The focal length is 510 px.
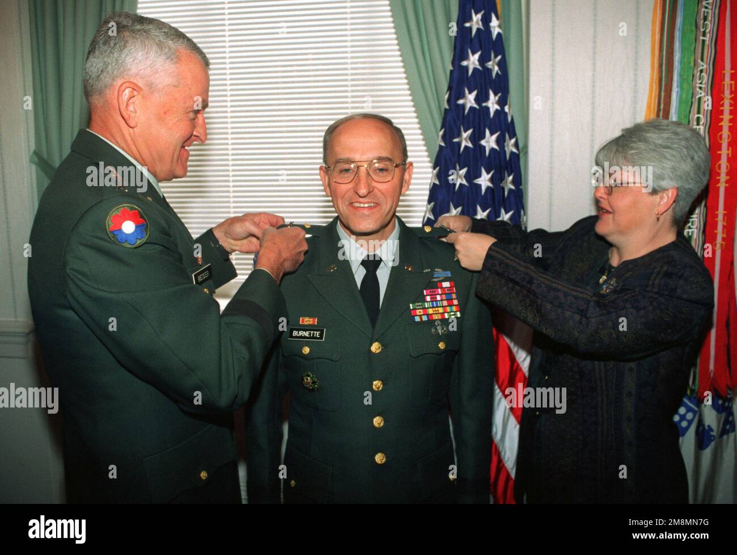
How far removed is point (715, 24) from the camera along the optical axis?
278 cm

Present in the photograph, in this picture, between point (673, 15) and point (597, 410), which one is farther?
point (673, 15)

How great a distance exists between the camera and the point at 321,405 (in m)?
1.95

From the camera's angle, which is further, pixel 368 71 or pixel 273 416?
pixel 368 71

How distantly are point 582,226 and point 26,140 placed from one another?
3594 millimetres

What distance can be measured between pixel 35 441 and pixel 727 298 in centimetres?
452

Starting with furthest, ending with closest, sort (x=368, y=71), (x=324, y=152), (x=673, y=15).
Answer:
(x=368, y=71) > (x=673, y=15) > (x=324, y=152)

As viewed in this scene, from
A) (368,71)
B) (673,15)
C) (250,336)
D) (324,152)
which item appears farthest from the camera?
(368,71)

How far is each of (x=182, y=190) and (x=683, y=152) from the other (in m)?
3.14

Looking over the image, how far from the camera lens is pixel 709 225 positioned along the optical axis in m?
2.88

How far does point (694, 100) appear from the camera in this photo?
2832 mm

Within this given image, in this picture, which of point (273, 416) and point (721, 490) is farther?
point (721, 490)

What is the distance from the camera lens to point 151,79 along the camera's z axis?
1512mm

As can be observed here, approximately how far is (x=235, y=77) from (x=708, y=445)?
3837 mm

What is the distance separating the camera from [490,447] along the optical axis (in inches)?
83.7

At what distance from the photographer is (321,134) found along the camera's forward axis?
3514mm

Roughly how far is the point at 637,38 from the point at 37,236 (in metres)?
3.17

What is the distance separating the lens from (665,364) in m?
2.06

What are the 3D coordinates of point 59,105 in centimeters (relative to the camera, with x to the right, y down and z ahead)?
(-210, -117, 346)

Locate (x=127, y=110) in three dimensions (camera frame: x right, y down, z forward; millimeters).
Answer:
(-719, -498, 1521)

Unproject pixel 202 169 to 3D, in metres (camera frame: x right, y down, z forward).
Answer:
(-1.20, -0.78, 3.69)

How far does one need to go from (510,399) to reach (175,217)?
218 centimetres

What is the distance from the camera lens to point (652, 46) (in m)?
2.89
